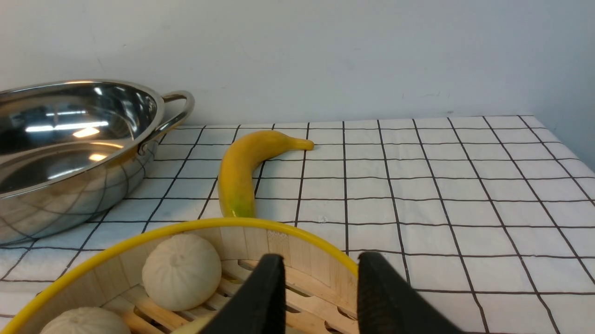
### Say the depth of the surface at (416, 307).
8.5 cm

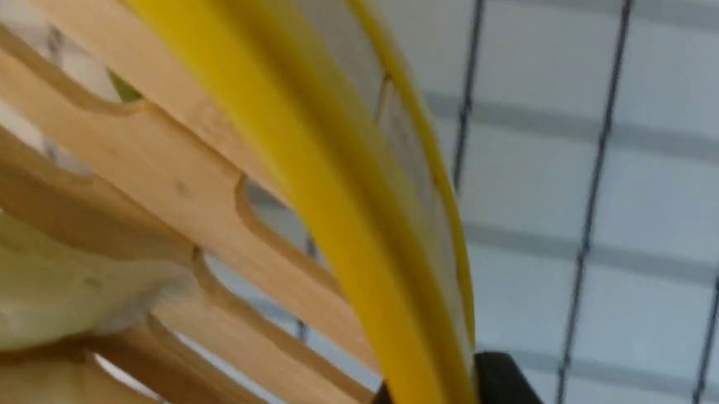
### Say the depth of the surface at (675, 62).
22.6 cm

